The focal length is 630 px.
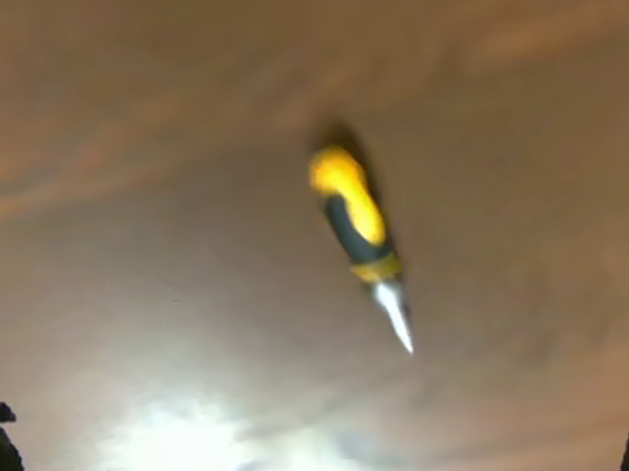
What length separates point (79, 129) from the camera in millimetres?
334

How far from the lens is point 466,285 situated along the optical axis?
357mm

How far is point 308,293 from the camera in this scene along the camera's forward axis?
1.161 feet

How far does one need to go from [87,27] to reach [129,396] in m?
0.205

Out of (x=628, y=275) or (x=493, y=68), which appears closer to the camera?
(x=493, y=68)

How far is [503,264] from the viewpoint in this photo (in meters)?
0.356

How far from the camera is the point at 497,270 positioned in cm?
35.7

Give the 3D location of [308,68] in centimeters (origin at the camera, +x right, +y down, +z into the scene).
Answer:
(-0.3, -8.9, 33.4)

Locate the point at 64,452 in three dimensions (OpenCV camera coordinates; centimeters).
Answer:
(-14.7, 12.8, 36.3)

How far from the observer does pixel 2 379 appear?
0.354 meters

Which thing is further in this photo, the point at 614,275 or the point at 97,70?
the point at 614,275

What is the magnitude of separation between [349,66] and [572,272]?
0.173 m

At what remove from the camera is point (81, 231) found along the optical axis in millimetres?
343

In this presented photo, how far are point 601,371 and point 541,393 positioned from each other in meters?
0.038

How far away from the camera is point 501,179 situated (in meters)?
0.349

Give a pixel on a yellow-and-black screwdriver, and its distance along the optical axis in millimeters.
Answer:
(356, 237), 323 millimeters

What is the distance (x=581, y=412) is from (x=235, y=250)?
0.229 meters
